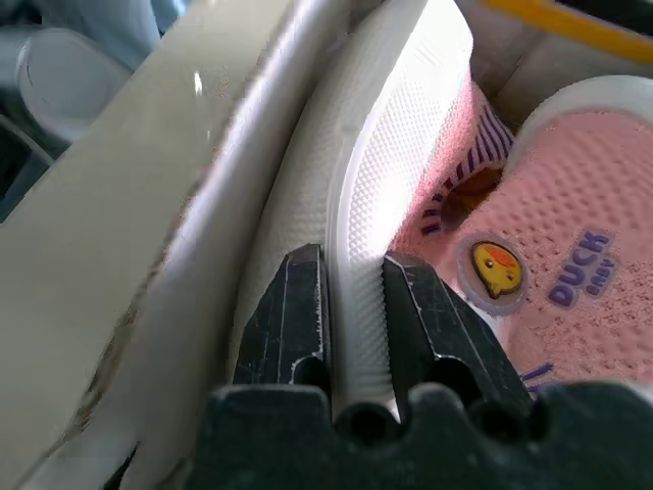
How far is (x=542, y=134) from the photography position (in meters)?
0.134

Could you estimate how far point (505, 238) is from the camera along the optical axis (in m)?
0.123

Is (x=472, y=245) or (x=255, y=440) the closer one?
(x=255, y=440)

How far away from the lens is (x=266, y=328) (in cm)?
6.9

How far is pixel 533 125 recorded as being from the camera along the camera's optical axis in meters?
0.139

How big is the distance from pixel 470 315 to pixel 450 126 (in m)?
0.070

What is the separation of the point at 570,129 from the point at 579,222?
0.033 meters

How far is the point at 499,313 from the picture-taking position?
115mm

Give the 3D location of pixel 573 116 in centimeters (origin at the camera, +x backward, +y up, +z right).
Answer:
(-12.7, 4.1, 8.1)

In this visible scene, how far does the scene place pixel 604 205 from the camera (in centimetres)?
11.3

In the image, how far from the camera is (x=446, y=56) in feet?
0.380

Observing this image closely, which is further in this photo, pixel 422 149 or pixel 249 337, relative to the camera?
pixel 422 149

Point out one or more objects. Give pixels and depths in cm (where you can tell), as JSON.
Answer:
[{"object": "gripped shoe", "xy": [387, 154], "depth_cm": 9.9}, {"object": "shoebox", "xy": [154, 204]}]

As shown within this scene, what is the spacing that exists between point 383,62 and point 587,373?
95 millimetres

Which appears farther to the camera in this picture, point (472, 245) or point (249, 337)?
point (472, 245)

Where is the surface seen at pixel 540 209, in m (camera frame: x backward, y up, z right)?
(-0.120, 0.010, 0.066)

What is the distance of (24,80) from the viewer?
0.947 ft

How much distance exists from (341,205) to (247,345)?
0.131 ft
